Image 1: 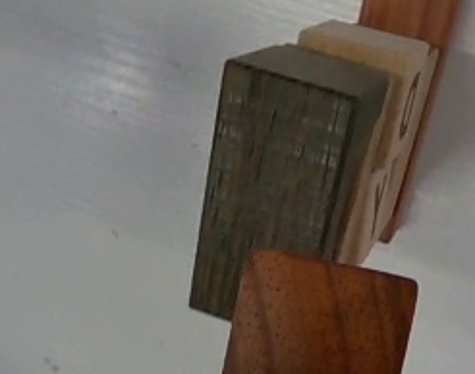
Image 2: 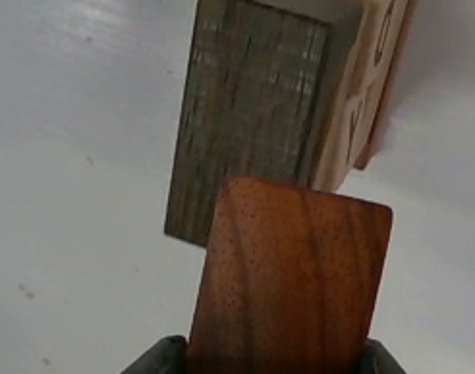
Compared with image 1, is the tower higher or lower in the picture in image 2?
higher
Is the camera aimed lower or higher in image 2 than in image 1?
lower
